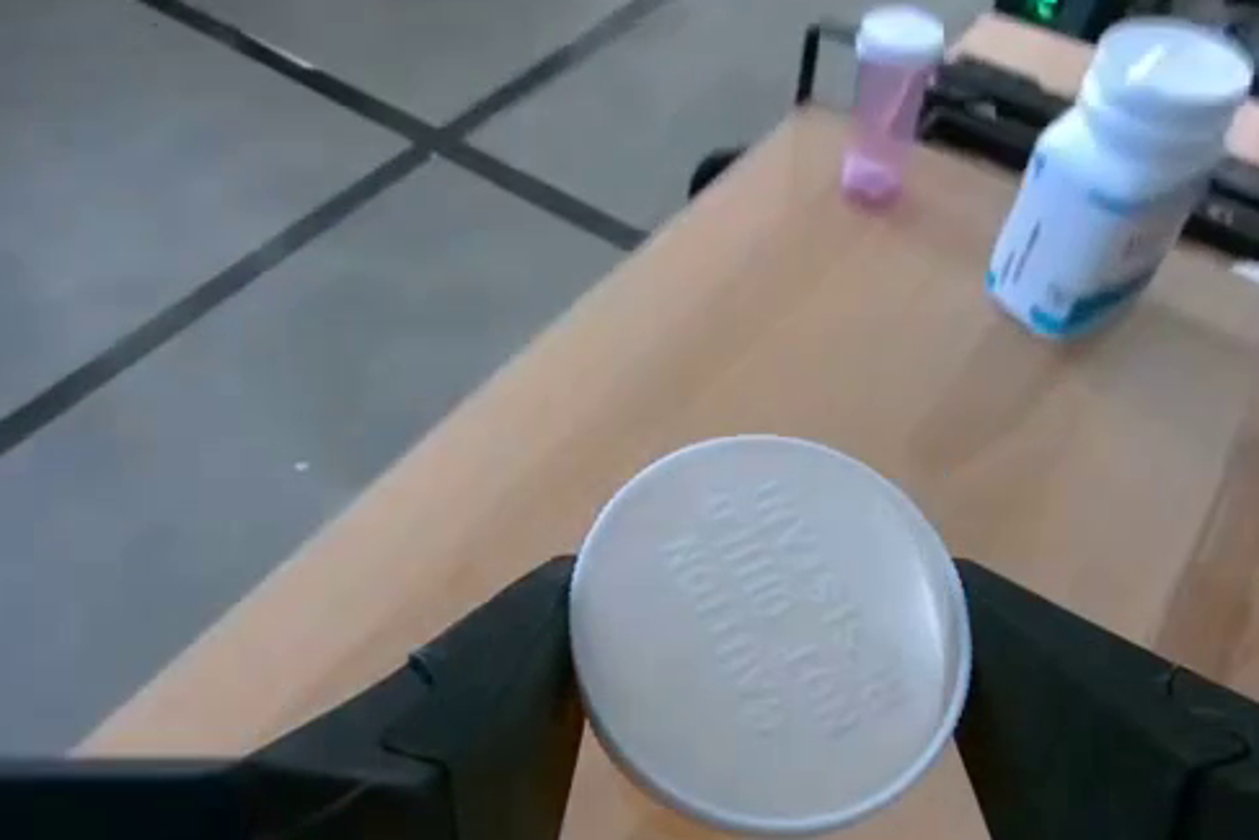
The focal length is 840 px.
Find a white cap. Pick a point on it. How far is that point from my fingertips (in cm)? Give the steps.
Where the fingertips would meet: at (778, 600), depth ≈ 11.0 cm
White cap: at (601, 662), depth ≈ 8.8 cm
Ahead = object depth - fingertip depth = 8.8 - 11.0 = -2.2 cm
Right of the fingertips ≈ -2.1 cm
Down from the fingertips ≈ 0.3 cm
Total distance = √(ahead² + right² + down²) = √((-2.2)² + (-2.1)² + 0.3²) = 3.1 cm
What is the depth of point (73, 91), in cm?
205.3
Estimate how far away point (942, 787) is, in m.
0.187
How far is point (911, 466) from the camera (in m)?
0.236
